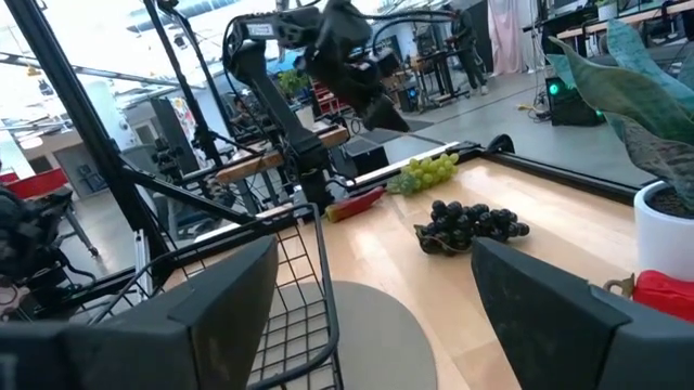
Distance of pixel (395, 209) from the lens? approx. 683 mm
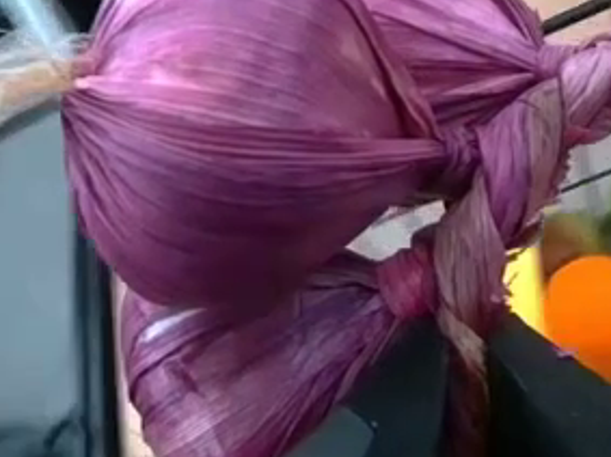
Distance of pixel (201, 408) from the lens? approx. 105 mm
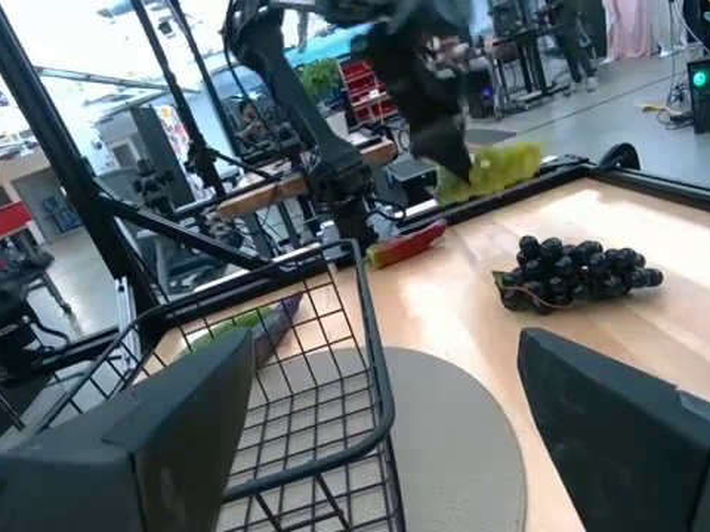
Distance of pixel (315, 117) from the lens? approx. 719 mm
